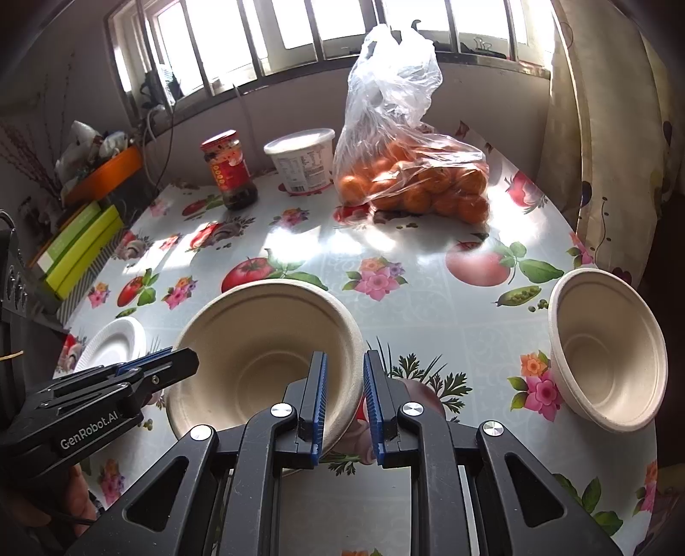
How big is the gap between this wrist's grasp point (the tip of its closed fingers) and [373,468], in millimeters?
77

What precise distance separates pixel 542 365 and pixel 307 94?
23.55 inches

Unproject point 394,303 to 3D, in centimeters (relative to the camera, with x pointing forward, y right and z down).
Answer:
(22.3, 4.5, 1.1)

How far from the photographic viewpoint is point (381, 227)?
11.94 inches

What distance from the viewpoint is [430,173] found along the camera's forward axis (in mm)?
265

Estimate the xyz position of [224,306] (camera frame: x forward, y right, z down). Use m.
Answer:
(0.178, -0.085, 0.011)

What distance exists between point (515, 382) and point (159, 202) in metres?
0.707

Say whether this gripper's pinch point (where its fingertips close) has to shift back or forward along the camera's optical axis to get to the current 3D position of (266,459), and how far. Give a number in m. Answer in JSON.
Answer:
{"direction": "back", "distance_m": 0.073}

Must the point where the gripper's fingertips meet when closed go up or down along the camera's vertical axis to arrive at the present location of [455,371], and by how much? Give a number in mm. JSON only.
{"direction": "down", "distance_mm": 21}

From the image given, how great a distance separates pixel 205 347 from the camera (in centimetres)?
17.0

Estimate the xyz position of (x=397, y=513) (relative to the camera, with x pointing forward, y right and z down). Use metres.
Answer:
(0.113, 0.033, 0.133)

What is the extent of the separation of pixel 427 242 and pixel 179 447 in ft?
0.899

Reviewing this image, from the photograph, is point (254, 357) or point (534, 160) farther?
point (534, 160)

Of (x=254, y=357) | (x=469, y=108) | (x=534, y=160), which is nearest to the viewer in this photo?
(x=254, y=357)

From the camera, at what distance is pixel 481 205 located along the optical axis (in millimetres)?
257

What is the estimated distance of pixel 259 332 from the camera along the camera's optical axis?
0.186m

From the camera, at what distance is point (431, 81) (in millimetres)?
167

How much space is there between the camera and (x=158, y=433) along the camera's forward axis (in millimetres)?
168

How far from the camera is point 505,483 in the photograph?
0.042 meters

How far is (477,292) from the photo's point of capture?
0.702 feet

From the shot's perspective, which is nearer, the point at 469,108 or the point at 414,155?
the point at 414,155

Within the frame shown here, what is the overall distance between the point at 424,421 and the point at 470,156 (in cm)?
32.2

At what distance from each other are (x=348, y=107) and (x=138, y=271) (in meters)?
0.430

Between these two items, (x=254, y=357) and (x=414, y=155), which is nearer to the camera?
(x=254, y=357)

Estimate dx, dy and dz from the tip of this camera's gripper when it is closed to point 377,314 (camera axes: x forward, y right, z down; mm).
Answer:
(90, 29, -18)

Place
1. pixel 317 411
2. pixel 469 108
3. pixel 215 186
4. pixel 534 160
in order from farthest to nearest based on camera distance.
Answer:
pixel 215 186 → pixel 534 160 → pixel 469 108 → pixel 317 411

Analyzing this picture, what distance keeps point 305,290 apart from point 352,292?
79mm
